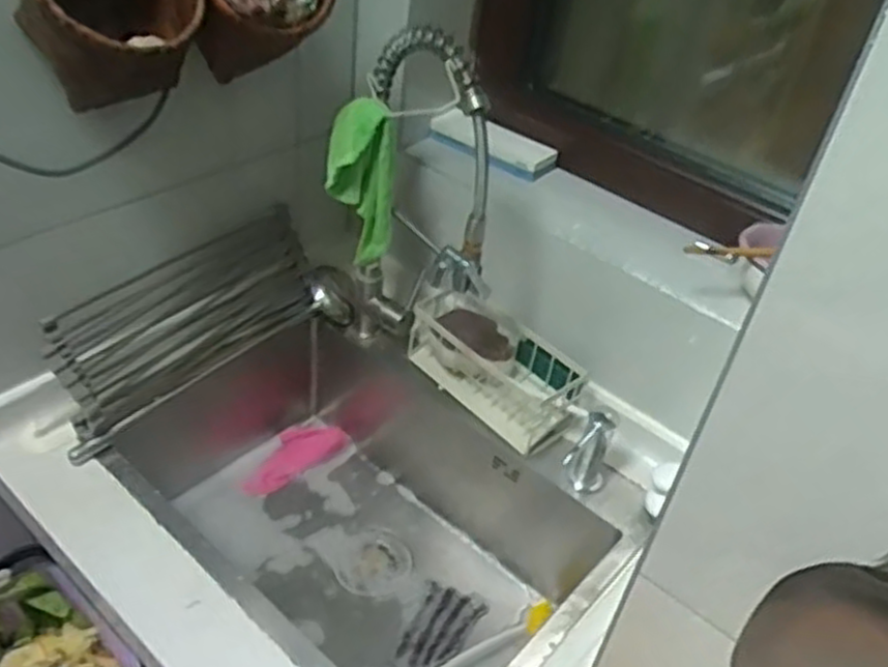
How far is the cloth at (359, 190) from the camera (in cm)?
91.0
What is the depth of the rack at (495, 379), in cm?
104.1
